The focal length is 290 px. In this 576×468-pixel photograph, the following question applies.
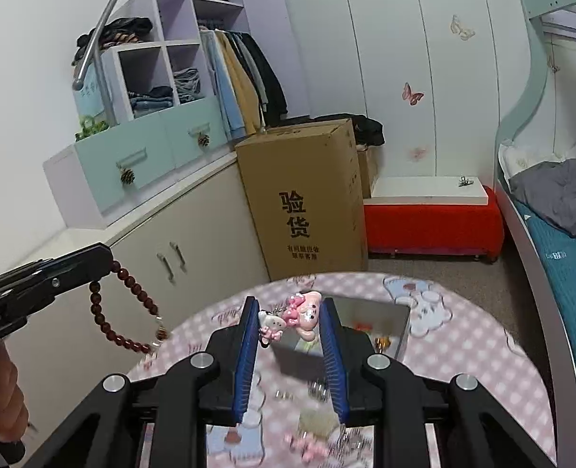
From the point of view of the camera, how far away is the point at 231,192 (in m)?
1.23

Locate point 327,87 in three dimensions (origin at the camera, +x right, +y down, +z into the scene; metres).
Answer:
(0.233, -0.857, 1.560)

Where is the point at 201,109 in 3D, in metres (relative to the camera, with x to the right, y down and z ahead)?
(-0.374, -0.540, 1.156)

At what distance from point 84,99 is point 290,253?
1160mm

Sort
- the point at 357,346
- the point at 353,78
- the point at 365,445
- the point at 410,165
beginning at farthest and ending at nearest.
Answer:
the point at 410,165
the point at 353,78
the point at 365,445
the point at 357,346

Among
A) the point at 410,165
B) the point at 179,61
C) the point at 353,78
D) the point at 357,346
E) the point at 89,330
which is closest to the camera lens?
the point at 357,346

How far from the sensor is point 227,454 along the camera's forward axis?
0.825 ft

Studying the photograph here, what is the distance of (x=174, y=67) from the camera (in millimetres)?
1142

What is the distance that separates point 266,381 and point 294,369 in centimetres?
4.6

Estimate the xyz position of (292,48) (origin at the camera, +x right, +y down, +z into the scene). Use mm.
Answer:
(29, -1057, 1442)

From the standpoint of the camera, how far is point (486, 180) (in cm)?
144.2

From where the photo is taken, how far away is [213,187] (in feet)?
3.69

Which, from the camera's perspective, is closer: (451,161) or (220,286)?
(220,286)

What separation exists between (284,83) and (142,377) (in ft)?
5.34

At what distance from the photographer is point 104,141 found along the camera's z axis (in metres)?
0.77

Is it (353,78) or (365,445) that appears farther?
(353,78)

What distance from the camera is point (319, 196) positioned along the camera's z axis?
116.4 cm

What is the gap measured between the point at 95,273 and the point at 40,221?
45.71 inches

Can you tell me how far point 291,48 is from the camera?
1.44 metres

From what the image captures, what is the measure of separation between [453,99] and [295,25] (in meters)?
0.99

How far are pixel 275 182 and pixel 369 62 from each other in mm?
920

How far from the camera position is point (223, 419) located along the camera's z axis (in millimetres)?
64

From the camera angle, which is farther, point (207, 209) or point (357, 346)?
point (207, 209)
